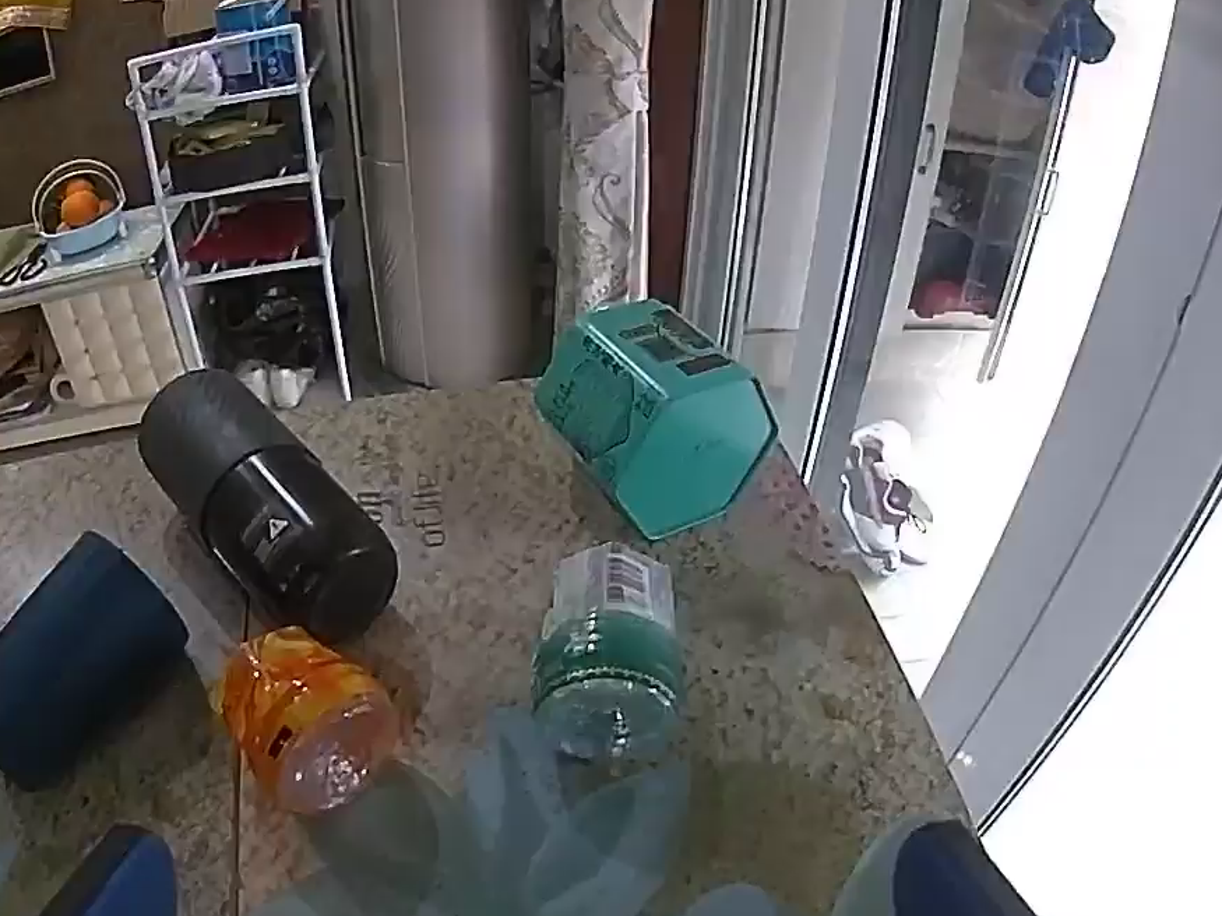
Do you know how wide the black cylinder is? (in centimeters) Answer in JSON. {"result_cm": 6.8}
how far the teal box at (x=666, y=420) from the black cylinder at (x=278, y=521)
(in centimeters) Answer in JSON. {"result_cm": 18.9}
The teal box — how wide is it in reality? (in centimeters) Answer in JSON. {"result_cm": 8.9}
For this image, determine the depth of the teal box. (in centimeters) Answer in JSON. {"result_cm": 40.4}
